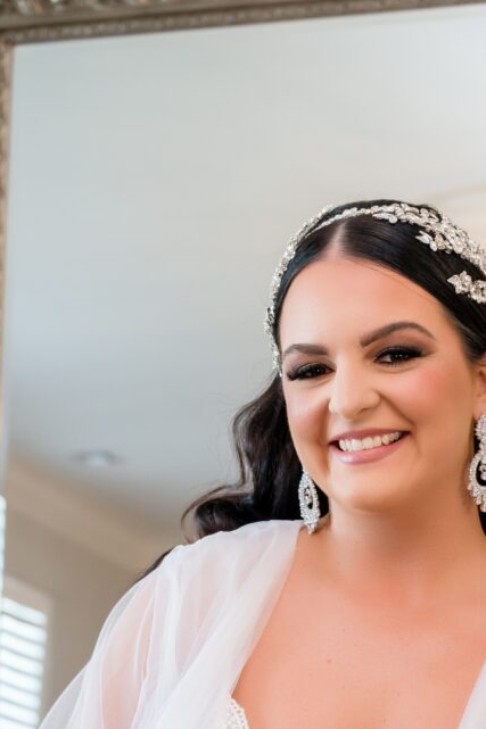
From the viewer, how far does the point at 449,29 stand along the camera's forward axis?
2.27 m

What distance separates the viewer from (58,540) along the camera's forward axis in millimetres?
2221

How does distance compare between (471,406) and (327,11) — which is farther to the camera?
(327,11)

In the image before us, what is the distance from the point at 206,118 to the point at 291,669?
1.01 m

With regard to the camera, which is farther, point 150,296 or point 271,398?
point 150,296

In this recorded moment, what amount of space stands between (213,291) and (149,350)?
123 millimetres

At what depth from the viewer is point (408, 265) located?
62.3 inches

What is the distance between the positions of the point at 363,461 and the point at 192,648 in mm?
263

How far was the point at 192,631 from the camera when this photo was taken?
62.7 inches

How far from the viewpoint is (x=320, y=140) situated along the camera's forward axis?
88.7 inches

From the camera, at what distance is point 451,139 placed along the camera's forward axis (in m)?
2.20

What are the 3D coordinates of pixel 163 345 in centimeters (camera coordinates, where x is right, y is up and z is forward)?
(-11, 3, 223)

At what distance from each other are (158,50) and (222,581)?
1.02 m

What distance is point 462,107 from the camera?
2.22 m

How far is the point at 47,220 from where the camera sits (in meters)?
2.36

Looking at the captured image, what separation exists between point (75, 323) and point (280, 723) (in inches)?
37.0

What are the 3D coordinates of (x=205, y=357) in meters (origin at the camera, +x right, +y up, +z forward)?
(-0.05, 0.01, 2.19)

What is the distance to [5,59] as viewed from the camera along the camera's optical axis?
2.44 metres

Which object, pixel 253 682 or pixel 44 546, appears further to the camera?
pixel 44 546

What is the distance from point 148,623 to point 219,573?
92 millimetres

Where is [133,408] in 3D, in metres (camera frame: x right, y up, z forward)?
(-0.15, -0.06, 2.22)
